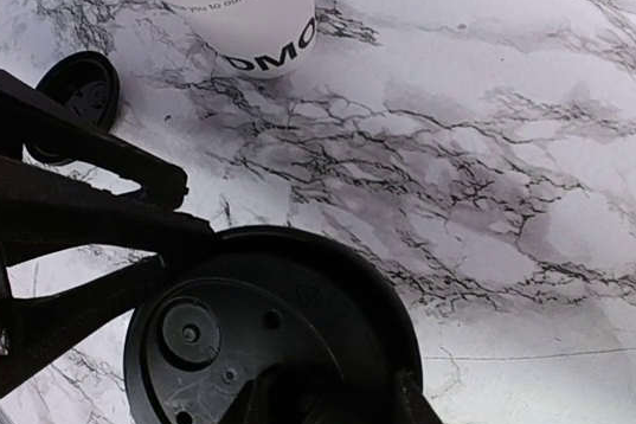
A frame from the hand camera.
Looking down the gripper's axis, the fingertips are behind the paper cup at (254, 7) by 13 centimetres.
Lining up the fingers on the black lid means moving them 19 centimetres left and 4 centimetres up.
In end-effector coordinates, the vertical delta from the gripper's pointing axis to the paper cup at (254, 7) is 9 centimetres up.
